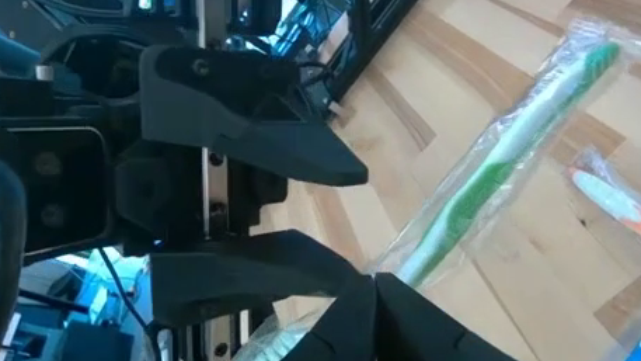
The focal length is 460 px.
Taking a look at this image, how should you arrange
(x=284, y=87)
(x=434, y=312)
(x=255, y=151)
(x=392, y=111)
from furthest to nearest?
1. (x=392, y=111)
2. (x=284, y=87)
3. (x=255, y=151)
4. (x=434, y=312)

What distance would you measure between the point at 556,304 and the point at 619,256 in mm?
47

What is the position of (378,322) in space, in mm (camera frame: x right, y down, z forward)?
(11, 27, 84)

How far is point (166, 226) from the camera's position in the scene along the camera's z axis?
0.17 meters

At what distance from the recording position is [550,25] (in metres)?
0.38

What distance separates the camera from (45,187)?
159 millimetres

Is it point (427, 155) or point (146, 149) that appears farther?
point (427, 155)

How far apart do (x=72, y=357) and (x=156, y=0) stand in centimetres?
377.7

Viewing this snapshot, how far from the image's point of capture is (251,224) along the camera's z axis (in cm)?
19.9

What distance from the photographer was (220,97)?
14.4 cm

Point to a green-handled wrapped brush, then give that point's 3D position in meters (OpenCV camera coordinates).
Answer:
[500, 173], at (0.048, -0.002, 0.121)

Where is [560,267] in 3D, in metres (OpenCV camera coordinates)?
(0.155, 0.056, 0.284)

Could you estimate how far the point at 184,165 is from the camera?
17.3 cm

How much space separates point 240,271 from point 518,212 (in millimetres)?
251

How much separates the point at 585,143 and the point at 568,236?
2.68 inches

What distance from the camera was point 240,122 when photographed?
5.27 inches

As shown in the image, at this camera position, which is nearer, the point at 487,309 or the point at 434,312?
the point at 434,312

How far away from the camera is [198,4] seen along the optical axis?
168 millimetres
